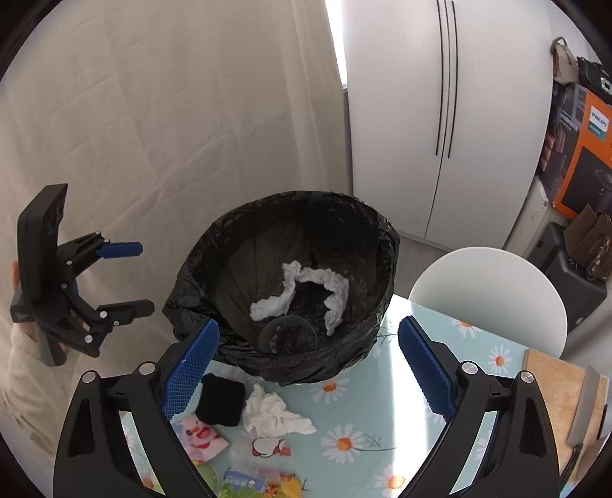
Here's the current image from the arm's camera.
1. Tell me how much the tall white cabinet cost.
I can't tell what the cabinet cost from a photo.
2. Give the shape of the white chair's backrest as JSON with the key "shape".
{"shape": "rounded"}
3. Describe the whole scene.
A bin lined with a black bag stands on a table covered with a light blue, daisy-patterned cloth, with crumpled white tissue inside it and more tissue and colourful wrappers in front. Gripper fingers with blue pads reach in from the bottom edge, and another black gripping device is held up at the left. Behind are a cream curtain, a tall white cabinet, a white chair and a stack of boxes and bags.
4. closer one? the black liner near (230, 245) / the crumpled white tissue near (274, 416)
The crumpled white tissue.
